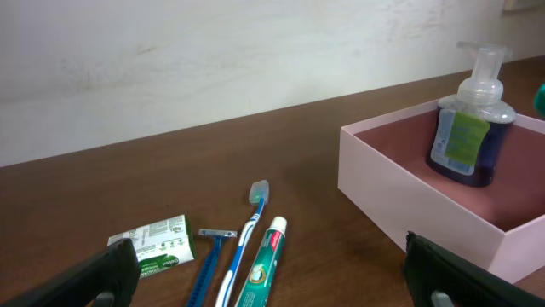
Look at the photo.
To move the soap packet at 154,243 farther from the middle of the picture, which way would it have to go, right or left? Answer: left
If the soap packet at 154,243 and the toothbrush at 256,195 swapped places, would the soap packet at 154,243 end up farther right in the picture? Answer: yes
If the photo is revealed on screen with an upward wipe, which of the toothbrush at 256,195 or the toothpaste tube at 266,257 shows up first? Answer: the toothpaste tube
